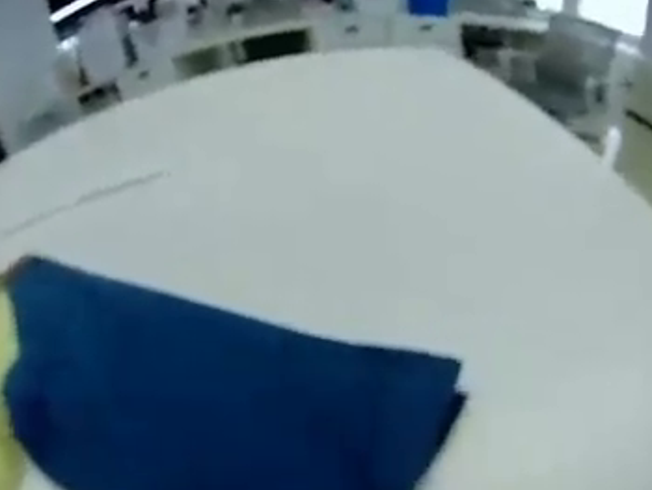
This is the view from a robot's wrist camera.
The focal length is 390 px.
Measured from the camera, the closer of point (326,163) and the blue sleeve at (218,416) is the blue sleeve at (218,416).
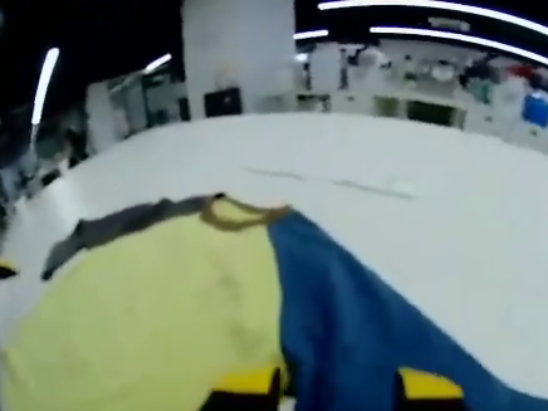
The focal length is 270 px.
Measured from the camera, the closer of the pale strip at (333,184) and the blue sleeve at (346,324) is the blue sleeve.
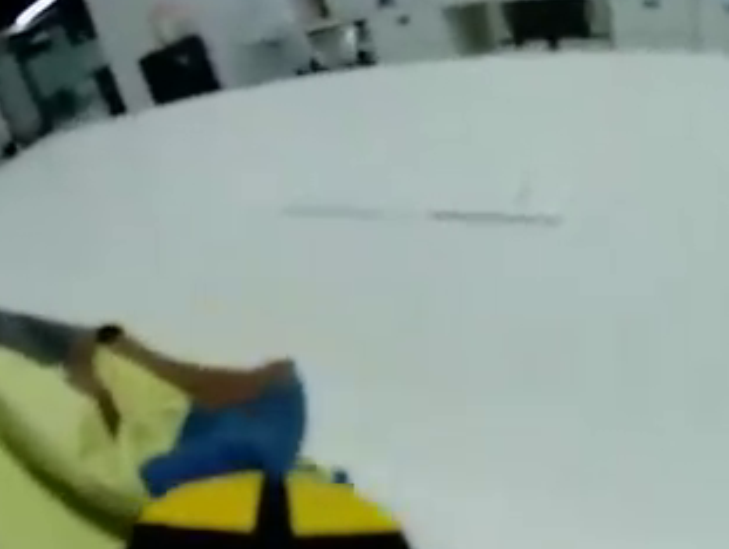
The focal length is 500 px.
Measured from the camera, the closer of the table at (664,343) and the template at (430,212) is the table.
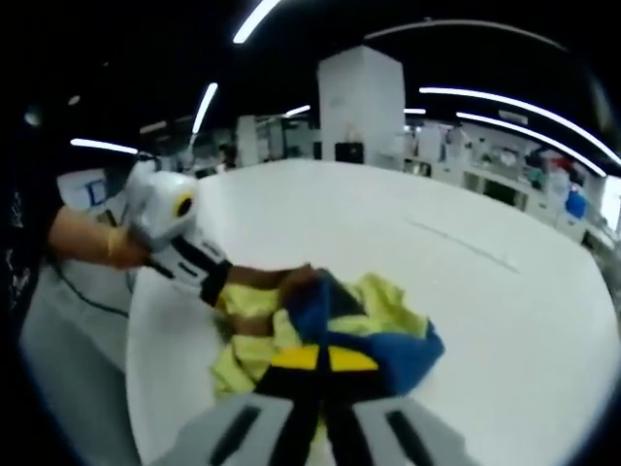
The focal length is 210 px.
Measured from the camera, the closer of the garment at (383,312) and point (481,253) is the garment at (383,312).
